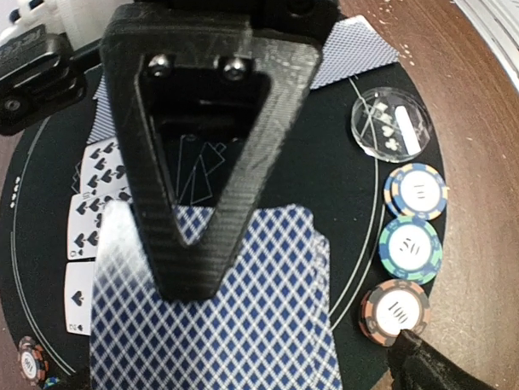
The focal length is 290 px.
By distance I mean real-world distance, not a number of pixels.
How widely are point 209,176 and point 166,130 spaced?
10.9cm

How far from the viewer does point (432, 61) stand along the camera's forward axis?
0.683 feet

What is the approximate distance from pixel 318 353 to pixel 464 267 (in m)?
0.147

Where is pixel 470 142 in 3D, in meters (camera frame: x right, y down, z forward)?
(0.163, -0.041, 0.178)

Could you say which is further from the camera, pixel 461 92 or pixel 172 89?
pixel 461 92

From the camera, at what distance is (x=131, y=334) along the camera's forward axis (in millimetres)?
65

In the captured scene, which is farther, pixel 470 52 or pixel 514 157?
pixel 470 52

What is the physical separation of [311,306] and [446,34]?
29.7 cm

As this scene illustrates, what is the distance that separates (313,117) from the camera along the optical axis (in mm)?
208

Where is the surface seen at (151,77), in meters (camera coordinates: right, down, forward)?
(-0.030, -0.033, 0.072)

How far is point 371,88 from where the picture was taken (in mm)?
201

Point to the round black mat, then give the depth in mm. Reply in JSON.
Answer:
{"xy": [347, 210], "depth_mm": 180}

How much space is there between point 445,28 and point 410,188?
0.198 meters

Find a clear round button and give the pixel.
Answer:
(390, 122)

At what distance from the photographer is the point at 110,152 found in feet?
0.782

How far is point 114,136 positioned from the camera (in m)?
0.247

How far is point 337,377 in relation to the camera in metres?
0.065

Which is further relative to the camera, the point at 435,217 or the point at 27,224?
the point at 27,224

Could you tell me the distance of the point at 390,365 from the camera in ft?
0.285
